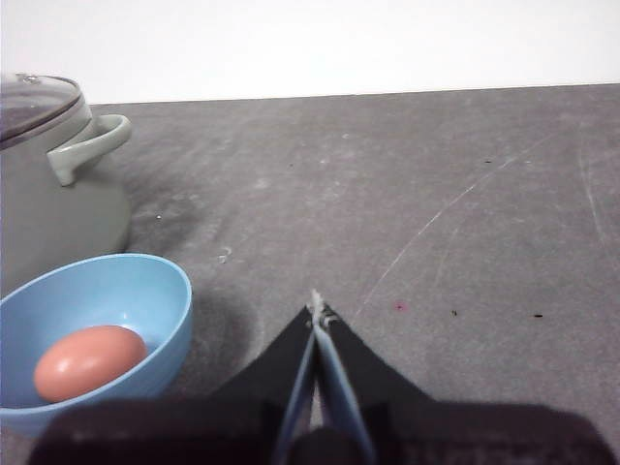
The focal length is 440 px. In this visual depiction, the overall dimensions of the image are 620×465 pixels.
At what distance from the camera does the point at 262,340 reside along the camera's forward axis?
0.297 metres

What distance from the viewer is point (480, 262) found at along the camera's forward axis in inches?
13.60

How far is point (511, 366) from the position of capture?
26.1cm

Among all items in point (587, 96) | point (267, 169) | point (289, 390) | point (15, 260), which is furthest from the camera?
point (587, 96)

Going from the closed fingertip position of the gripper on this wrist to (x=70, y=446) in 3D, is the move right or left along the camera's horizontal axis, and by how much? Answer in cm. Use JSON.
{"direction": "left", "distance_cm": 2.9}

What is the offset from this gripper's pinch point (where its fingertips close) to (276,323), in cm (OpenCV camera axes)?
(-2.9, 3.9, 17.6)

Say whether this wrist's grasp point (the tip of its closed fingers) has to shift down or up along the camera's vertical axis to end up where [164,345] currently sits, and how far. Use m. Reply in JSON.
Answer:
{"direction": "down", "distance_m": 0.031}

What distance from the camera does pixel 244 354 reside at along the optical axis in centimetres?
28.8

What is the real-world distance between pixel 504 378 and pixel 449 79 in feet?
1.941

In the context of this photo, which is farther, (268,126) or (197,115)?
(197,115)

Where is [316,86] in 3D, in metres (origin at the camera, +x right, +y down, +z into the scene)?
(-0.003, -0.255, 0.772)

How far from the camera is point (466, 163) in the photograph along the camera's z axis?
0.498m

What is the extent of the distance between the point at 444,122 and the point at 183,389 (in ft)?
1.635

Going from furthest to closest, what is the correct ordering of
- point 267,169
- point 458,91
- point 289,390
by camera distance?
point 458,91, point 267,169, point 289,390

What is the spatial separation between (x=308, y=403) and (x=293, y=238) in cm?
28.8

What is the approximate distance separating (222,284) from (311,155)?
258mm

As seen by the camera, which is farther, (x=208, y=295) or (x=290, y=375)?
(x=208, y=295)

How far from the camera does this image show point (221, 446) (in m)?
0.053

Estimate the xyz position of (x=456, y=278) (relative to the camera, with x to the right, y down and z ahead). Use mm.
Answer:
(106, 36, 332)

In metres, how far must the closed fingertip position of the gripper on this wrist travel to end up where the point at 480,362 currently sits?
0.173

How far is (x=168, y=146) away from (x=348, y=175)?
0.284 metres

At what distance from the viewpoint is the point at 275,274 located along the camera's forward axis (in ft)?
1.169

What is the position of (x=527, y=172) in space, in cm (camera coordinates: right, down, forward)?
(22.1, -6.2, 46.4)

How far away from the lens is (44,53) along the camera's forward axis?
811 millimetres

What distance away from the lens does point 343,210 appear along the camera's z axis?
1.423ft

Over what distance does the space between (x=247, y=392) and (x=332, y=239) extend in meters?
0.313
